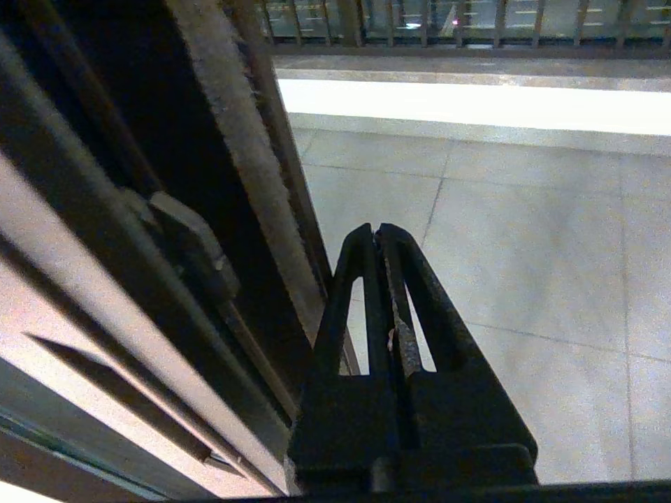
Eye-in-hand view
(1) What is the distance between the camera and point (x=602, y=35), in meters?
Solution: 1.402m.
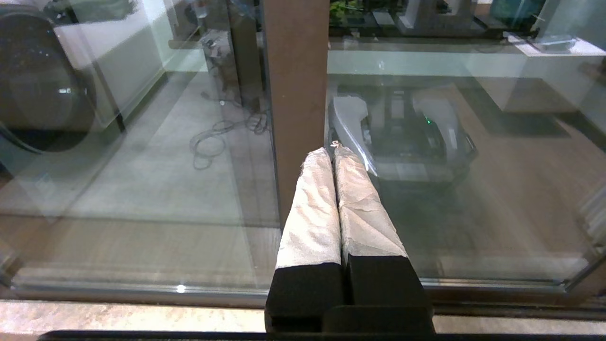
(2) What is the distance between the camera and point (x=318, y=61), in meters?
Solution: 0.286m.
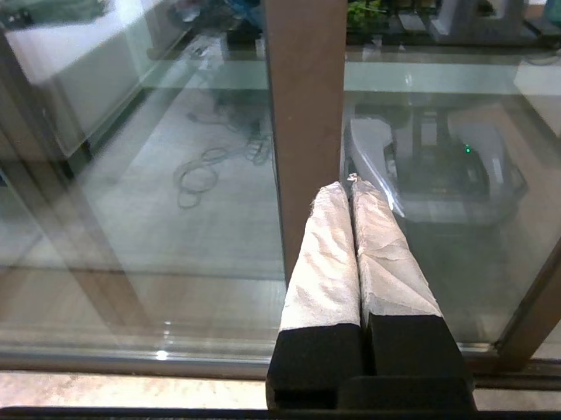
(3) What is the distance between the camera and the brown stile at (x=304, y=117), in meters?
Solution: 0.312m.
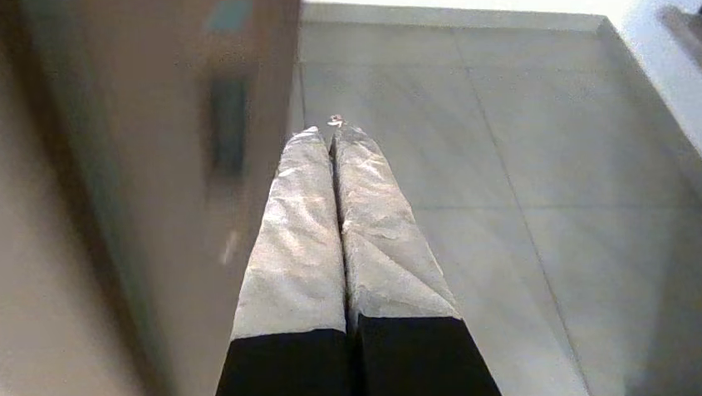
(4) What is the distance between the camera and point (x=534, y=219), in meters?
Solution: 1.579m.
